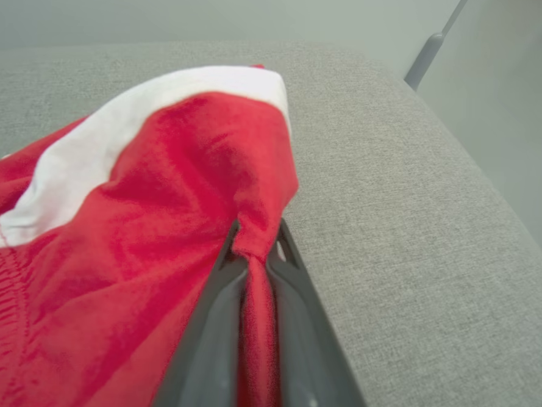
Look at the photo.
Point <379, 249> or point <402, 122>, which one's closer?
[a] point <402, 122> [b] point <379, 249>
[b] point <379, 249>

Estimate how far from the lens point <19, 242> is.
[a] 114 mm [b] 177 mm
[a] 114 mm

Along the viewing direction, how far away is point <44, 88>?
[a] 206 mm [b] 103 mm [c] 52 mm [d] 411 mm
[a] 206 mm

